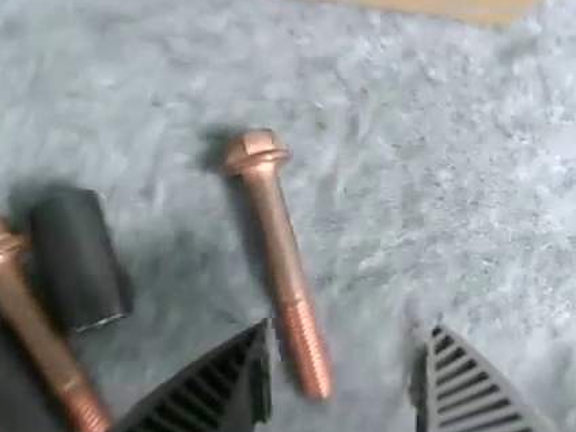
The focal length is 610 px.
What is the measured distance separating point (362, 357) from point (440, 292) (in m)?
0.03

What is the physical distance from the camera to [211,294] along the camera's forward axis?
164mm

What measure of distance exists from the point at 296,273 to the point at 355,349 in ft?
0.09

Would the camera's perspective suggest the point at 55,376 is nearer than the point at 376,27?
Yes

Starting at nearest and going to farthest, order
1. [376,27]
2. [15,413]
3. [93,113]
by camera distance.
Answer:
[15,413]
[93,113]
[376,27]

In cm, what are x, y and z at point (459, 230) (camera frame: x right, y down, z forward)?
(5.2, 0.4, 18.3)

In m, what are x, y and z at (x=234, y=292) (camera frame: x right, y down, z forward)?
(-0.015, 0.021, 0.166)

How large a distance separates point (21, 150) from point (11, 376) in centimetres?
5.8

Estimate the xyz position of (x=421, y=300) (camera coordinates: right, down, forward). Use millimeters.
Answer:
(39, 25, 176)

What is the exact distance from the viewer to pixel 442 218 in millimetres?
183

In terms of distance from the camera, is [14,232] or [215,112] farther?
[215,112]

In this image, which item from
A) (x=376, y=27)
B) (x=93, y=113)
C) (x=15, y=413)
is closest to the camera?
(x=15, y=413)

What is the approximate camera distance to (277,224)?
16.3 centimetres

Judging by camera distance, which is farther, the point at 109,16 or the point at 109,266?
the point at 109,16

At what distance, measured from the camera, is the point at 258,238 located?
0.557 feet

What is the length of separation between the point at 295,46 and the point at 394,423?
0.368 feet

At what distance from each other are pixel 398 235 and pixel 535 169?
0.05 metres

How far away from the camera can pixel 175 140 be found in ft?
0.56

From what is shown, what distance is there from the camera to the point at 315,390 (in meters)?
0.16

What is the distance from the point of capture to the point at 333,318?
0.17m

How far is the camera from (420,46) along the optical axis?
19.3 cm

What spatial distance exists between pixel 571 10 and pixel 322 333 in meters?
0.14

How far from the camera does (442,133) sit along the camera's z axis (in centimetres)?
18.8
